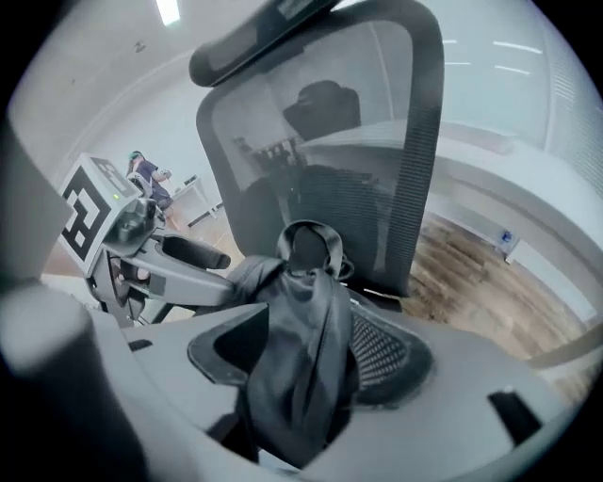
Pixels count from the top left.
[INFO] farther item, the surface at (318,249) vs the surface at (249,319): surface at (318,249)
[INFO] farther item, the surface at (238,193) vs the surface at (303,162): surface at (238,193)
[INFO] farther item, the surface at (392,144) vs the surface at (235,182): surface at (235,182)
[INFO] the surface at (200,197) depth (from camera) (mm): 2151
[INFO] spatial distance the surface at (200,197) to the surface at (249,319) (mm): 2875
[INFO] the surface at (235,182) → the surface at (392,144) length (mm): 322
